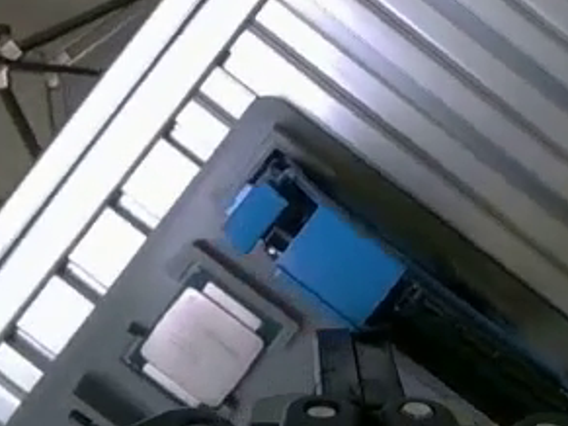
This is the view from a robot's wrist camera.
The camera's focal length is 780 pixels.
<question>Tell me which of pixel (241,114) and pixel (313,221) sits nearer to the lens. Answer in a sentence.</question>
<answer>Pixel (313,221) is closer.</answer>
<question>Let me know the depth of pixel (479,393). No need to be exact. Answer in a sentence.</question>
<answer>The depth is 20 cm.</answer>
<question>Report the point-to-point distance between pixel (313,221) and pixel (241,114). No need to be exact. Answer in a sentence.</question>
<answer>They're about 16 cm apart.</answer>
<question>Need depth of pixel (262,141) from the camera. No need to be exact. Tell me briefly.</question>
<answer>34 cm or so.</answer>
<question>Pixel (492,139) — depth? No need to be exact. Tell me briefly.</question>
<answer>Depth: 34 cm.</answer>
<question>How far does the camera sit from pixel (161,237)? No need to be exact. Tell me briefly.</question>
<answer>35 cm from the camera.</answer>
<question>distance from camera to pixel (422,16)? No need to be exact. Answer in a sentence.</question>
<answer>It's roughly 34 cm from the lens.</answer>
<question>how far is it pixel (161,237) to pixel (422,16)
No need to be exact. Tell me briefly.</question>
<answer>Approximately 15 cm.</answer>
